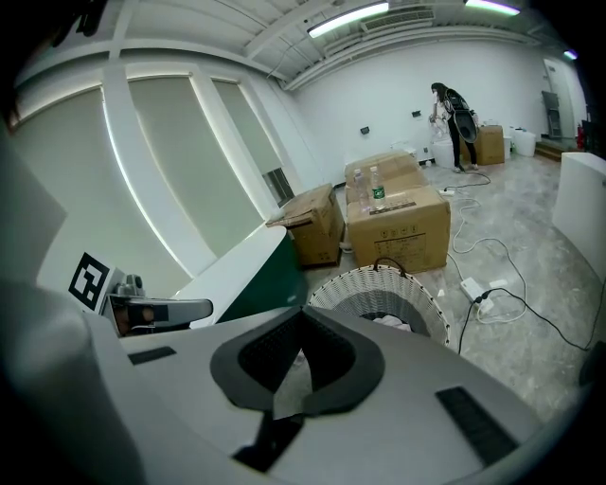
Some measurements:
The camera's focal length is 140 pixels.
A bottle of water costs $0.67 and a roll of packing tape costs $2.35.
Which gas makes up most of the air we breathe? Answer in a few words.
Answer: Nitrogen gas
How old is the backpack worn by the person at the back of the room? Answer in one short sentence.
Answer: I can't tell the backpack's age from a photo.
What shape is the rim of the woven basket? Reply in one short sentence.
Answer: The basket's rim is round.
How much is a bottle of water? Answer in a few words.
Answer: $0.67 per bottle
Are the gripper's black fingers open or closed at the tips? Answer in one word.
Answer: Closed
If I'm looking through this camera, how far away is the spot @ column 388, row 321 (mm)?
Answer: 513
